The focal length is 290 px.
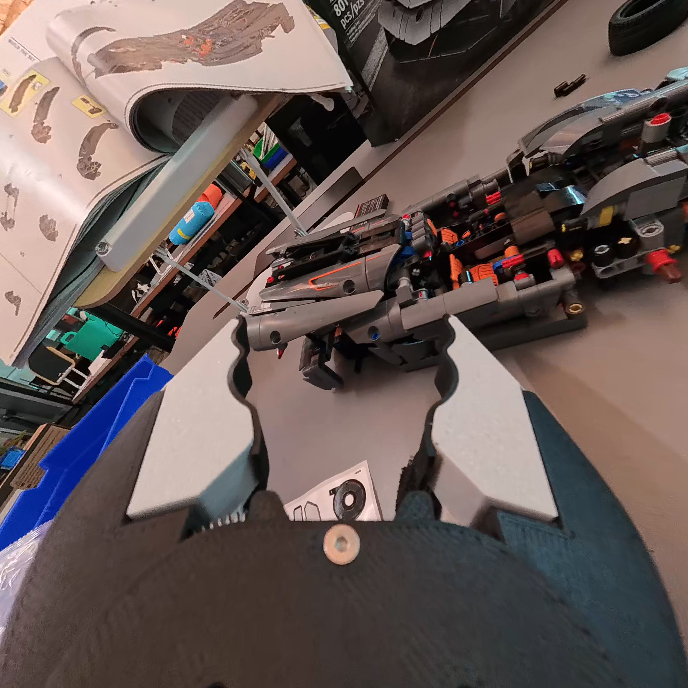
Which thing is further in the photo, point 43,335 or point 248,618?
point 43,335

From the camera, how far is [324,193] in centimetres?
53.3

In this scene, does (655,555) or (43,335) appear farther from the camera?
(43,335)

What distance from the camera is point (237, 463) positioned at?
0.067 meters

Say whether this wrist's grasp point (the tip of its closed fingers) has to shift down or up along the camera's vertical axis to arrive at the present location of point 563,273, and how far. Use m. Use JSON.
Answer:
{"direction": "up", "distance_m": 0.019}

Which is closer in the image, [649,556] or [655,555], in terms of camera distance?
[649,556]

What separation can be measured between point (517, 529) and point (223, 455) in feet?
0.207

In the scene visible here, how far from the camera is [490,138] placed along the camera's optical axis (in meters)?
0.285

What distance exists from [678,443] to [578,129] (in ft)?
0.509

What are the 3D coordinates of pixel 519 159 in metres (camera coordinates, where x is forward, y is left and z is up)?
(0.176, -0.107, 0.112)

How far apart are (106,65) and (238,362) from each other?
1.036 feet

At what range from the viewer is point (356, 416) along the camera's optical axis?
0.207 meters

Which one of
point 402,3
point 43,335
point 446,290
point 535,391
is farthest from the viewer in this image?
point 402,3

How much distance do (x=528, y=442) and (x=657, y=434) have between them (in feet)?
0.274

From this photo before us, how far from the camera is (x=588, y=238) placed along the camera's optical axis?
13.8 centimetres

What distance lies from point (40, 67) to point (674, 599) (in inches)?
22.94

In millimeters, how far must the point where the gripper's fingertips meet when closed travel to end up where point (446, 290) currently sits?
70

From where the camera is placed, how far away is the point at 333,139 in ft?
2.806

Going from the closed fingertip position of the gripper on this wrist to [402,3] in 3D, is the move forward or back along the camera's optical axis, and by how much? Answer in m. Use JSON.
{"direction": "forward", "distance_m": 0.191}

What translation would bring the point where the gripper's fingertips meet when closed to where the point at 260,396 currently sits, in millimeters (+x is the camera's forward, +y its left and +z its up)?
(152, 88, -70)

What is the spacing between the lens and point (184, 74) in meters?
0.234

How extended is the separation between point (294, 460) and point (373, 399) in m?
0.080

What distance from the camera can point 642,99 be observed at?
13.8cm

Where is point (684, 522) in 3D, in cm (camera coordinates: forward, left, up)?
(9.5, -11.2, -5.9)

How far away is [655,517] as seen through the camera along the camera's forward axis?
99 mm

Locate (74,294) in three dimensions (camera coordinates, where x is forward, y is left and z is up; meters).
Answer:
(0.277, 0.258, 0.048)

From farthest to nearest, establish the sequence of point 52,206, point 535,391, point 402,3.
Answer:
1. point 402,3
2. point 52,206
3. point 535,391
